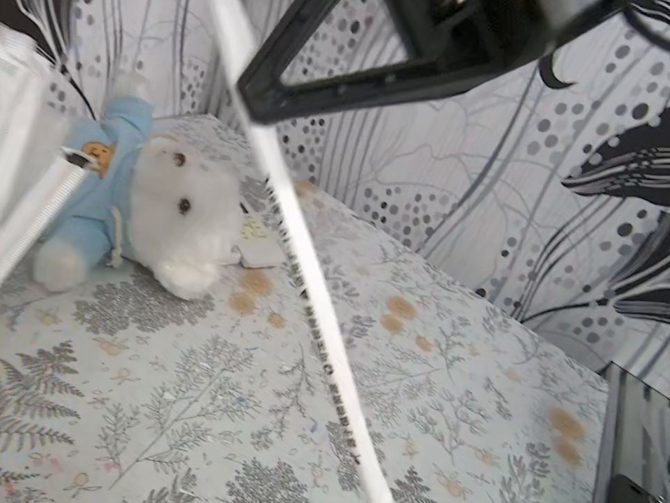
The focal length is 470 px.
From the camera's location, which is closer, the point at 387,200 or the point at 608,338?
the point at 608,338

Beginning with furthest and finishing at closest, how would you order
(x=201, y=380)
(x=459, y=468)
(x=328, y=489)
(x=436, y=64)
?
1. (x=459, y=468)
2. (x=201, y=380)
3. (x=328, y=489)
4. (x=436, y=64)

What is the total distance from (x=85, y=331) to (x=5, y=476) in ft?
0.413

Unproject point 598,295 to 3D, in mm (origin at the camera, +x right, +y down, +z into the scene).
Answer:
(333, 56, 679)

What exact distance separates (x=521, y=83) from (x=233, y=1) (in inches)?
22.57

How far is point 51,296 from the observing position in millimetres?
378

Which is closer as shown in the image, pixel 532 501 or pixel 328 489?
pixel 328 489

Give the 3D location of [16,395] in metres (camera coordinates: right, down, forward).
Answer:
(-0.226, 0.095, 0.300)

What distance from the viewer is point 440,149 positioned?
72.5 cm

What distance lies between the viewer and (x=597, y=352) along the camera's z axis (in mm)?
698

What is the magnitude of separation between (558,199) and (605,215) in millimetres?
54

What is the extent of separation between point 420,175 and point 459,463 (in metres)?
0.422

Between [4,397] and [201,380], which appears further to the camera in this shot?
[201,380]

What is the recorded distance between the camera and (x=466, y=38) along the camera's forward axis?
0.151m

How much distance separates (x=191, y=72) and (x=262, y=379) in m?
0.586

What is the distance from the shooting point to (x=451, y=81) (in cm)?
15.4

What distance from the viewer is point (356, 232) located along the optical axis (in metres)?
0.696

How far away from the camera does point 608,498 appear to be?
469 millimetres

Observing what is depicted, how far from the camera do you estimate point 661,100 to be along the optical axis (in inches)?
23.56

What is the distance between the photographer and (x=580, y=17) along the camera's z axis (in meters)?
0.131

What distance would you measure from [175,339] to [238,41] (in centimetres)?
29.9

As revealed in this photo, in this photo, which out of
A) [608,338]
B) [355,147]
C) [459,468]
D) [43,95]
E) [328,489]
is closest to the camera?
[43,95]

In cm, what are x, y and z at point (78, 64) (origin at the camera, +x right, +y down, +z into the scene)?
(-35.1, -23.8, 61.1)
